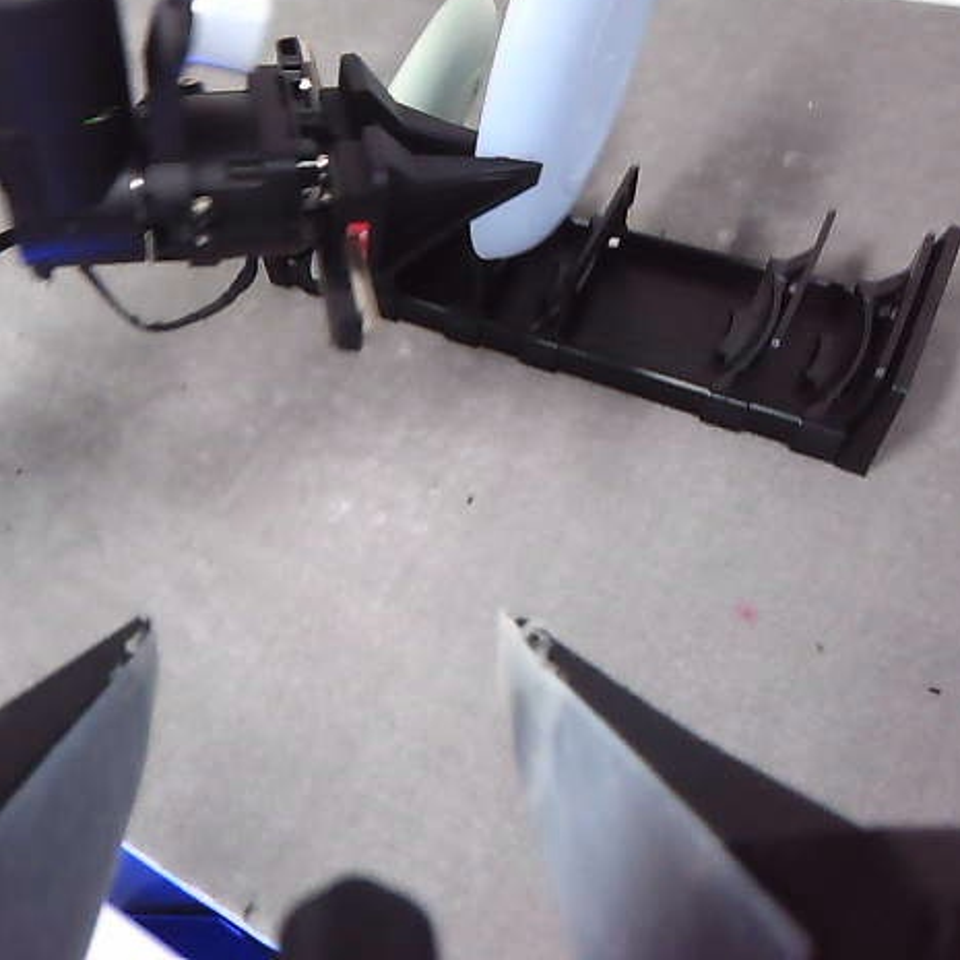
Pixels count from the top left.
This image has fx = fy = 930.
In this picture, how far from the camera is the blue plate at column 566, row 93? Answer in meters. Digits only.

0.37

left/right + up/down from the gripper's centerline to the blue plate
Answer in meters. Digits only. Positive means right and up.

0.09, 0.07

